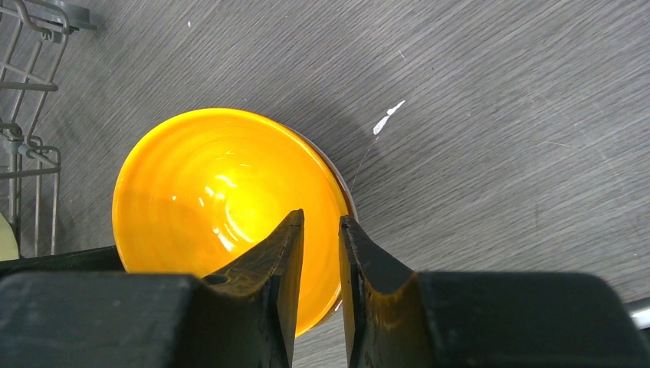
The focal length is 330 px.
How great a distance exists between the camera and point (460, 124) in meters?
0.19

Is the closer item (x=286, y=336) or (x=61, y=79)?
(x=286, y=336)

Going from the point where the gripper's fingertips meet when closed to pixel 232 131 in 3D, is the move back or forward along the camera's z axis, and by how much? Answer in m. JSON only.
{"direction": "forward", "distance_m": 0.022}

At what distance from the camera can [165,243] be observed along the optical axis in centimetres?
19.2

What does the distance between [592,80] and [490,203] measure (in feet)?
0.26

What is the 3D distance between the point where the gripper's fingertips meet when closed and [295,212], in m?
0.01

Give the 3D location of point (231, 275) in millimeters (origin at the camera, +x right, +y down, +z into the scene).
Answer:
(-23, 22, 79)

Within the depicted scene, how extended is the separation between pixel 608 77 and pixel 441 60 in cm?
8.0

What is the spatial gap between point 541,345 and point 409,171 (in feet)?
0.58

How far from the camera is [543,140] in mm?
176

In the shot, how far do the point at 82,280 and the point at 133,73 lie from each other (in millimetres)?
292

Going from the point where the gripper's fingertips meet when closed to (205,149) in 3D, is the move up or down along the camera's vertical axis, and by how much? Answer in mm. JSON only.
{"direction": "up", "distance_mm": 36}

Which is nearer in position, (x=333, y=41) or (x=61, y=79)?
(x=333, y=41)

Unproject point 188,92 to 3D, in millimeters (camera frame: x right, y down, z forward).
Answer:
(-107, -72, 255)

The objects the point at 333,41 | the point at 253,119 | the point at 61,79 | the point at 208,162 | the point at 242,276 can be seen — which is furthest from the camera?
the point at 61,79

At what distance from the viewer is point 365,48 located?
0.663ft

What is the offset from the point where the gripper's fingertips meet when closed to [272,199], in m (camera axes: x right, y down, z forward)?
(-0.029, -0.008, 0.047)

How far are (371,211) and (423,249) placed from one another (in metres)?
0.04

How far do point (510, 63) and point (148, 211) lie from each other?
214 mm

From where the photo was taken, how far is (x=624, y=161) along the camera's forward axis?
16.5 cm

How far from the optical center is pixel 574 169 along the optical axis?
0.567 feet

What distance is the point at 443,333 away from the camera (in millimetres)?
32

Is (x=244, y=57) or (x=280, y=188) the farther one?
(x=244, y=57)

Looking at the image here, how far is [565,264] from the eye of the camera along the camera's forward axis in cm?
18.1

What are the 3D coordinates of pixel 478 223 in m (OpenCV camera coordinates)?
(0.089, 0.023, 0.194)

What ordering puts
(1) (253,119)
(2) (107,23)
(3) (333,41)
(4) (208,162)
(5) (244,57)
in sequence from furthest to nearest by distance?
(2) (107,23) > (5) (244,57) > (3) (333,41) > (4) (208,162) > (1) (253,119)

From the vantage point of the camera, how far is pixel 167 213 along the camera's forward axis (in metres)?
0.19
